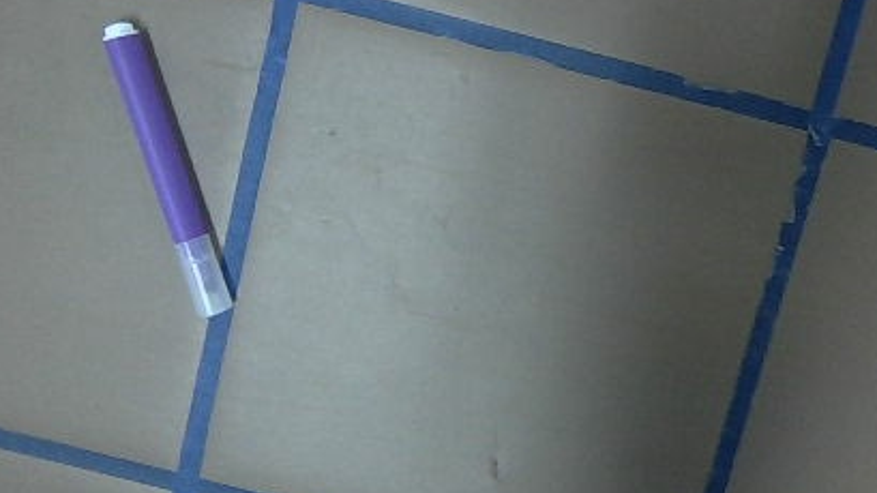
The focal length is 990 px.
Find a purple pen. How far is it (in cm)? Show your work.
Position in the image: (129, 50)
Opposite edges: (118, 21), (219, 311)
Size in the image = sqrt((219 - 118)^2 + (311 - 21)^2) = 307 px
True size ≈ 13.4 cm
Depth = focal length * true size / size in the image = 990 * 13.4 / 307 = 43.2 cm
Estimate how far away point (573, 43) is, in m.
0.44
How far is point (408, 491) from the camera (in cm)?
47.3
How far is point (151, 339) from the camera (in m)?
0.46
